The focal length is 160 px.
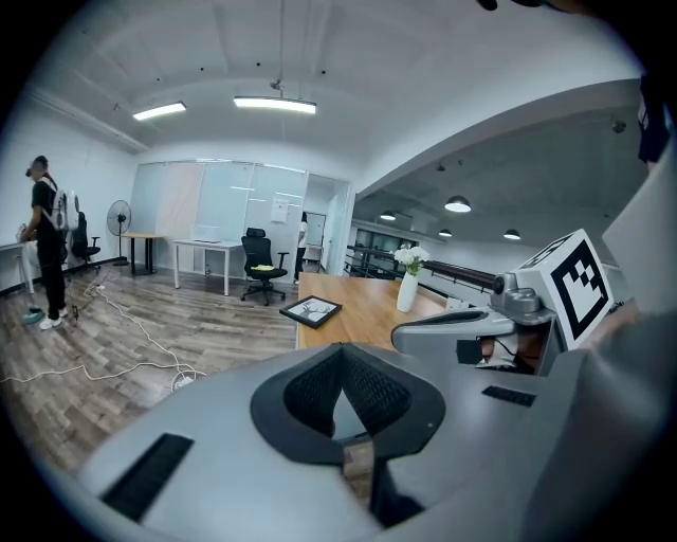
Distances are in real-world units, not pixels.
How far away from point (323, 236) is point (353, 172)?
1969mm

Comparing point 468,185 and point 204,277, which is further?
point 468,185

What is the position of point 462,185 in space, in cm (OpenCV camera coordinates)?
(306.3, -202.9, 313.5)

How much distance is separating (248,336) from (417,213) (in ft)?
19.064

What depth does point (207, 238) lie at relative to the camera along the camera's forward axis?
2.100 metres

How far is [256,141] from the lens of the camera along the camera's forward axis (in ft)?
8.418

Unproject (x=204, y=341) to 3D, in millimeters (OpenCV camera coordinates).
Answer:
(-1238, 682, 1142)

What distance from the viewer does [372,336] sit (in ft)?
1.576

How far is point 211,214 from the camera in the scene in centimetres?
258.4

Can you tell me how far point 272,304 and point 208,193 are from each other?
261.0cm

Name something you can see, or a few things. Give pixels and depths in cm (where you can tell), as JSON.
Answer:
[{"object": "standing person", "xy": [44, 238]}, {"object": "fan", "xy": [117, 217]}, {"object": "black office chair", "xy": [257, 248], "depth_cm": 247.1}]

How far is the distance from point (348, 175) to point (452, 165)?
225.7 centimetres

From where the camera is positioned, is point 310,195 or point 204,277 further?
point 310,195

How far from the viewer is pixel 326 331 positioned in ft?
1.547

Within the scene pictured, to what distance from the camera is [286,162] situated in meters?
2.814

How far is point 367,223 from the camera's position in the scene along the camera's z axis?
5.217 m

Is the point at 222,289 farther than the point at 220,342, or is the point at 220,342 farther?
the point at 222,289

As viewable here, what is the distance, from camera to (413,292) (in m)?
0.690
